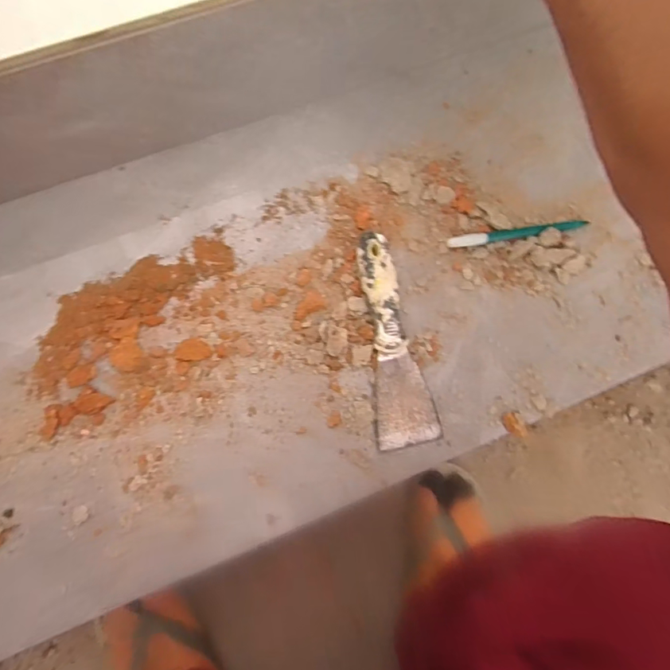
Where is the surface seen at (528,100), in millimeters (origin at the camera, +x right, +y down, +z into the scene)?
(196, -237, 445)

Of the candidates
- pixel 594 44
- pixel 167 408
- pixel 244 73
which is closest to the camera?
pixel 594 44

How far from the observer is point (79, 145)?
14.23 inches

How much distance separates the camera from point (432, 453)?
41.1 centimetres

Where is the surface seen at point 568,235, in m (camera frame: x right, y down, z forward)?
(0.228, -0.098, 0.437)

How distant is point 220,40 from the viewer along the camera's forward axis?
31.4cm

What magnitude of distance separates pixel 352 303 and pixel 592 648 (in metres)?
0.283

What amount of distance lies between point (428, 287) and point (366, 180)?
12.0cm

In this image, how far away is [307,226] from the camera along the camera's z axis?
0.421m

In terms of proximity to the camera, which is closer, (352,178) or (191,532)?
(191,532)

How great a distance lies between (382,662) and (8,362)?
525 millimetres

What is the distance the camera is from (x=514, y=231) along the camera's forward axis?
43.0 centimetres

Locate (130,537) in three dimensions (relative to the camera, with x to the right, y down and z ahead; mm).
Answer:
(-173, 170, 381)

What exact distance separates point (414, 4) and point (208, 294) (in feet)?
0.980

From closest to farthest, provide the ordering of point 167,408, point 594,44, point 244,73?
point 594,44 < point 244,73 < point 167,408

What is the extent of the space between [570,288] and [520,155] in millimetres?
142

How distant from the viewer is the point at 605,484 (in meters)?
0.606

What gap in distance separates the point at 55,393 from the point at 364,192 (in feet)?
1.095

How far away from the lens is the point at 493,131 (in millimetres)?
443

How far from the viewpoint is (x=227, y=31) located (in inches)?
12.11

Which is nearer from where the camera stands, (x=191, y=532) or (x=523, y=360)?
(x=191, y=532)

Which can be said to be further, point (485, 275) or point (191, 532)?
point (485, 275)

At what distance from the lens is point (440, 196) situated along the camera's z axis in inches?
16.83
